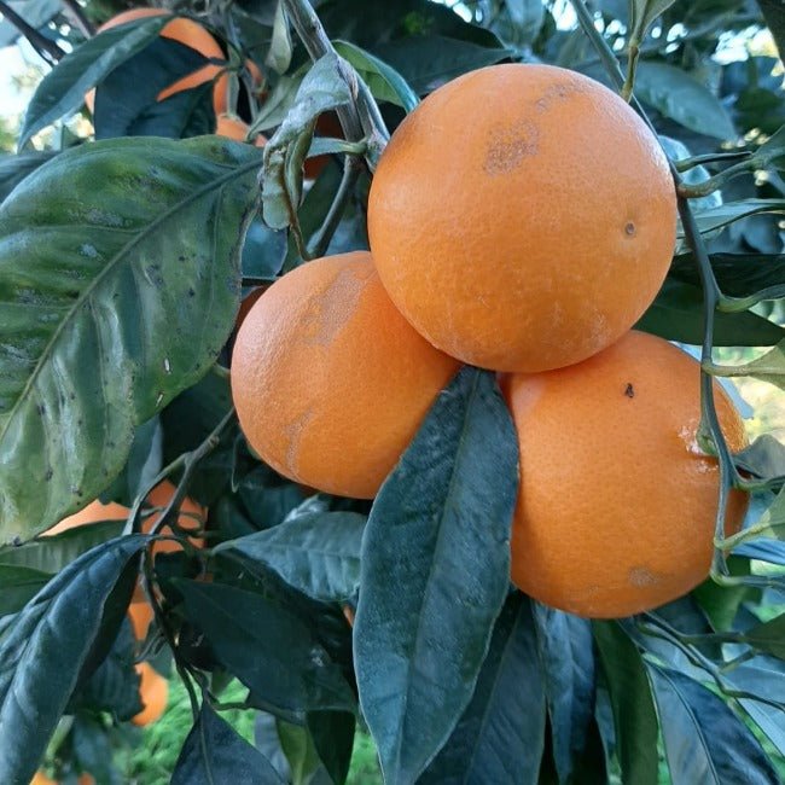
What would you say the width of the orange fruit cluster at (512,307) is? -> 13.7 cm.
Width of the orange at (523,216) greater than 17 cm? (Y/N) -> N.
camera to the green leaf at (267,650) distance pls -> 42.7 cm.
